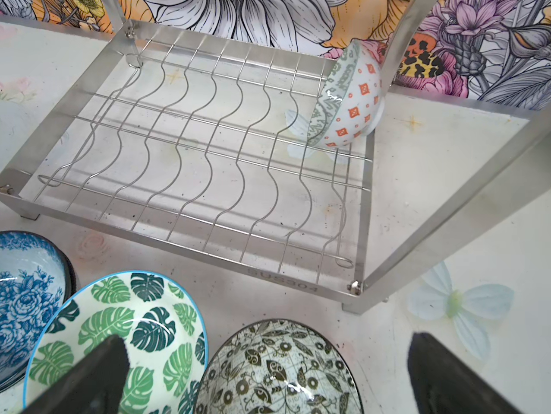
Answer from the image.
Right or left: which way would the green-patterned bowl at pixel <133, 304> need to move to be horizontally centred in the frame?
Right
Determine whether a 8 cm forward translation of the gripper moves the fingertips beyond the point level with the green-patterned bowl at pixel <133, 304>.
Nope
